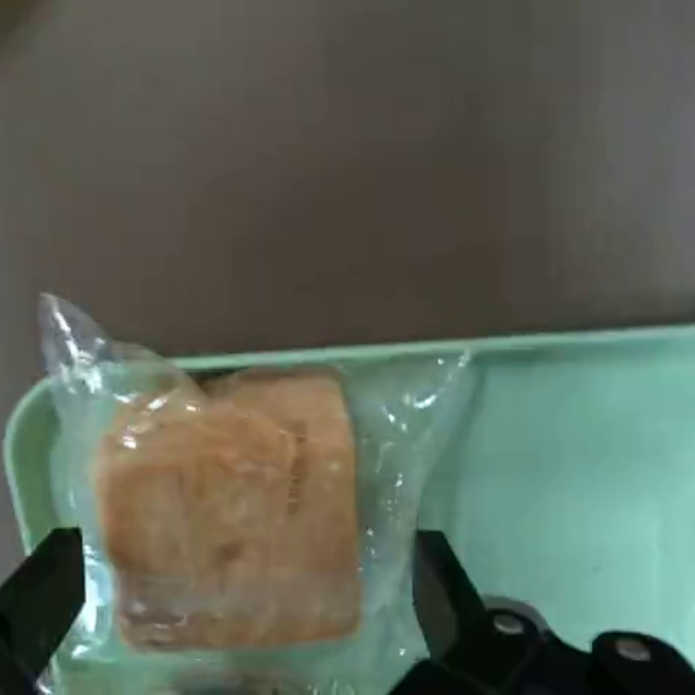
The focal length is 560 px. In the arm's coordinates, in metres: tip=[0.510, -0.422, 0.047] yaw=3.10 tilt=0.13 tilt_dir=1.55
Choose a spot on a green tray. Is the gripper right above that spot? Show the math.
Green tray: pixel (584, 495)
Spot straight below the gripper: (252, 537)
Offset right in the image ≈ 0.118 m
Offset up in the image ≈ -0.013 m (measured parallel to the ground, though from here the point appears above the landing spot)
Image right, in the arm's axes = (cos(yaw), sin(yaw)) = (cos(3.10), sin(3.10)) = (-0.999, 0.042)
Image up, in the arm's axes = (-sin(yaw), cos(yaw)) = (-0.042, -0.999)
Move = offset right × image right + offset up × image up = 0.118 × (-0.999, 0.042) + (-0.013) × (-0.042, -0.999) = (-0.117, 0.018) m
Goal = tip + move = (0.510, -0.422) + (-0.117, 0.018) = (0.393, -0.404) m
Length of the move = √((-0.117)² + 0.018²) = 0.118 m
Lined up (within 0.02 m)? 0.118 ≥ 0.02, so no
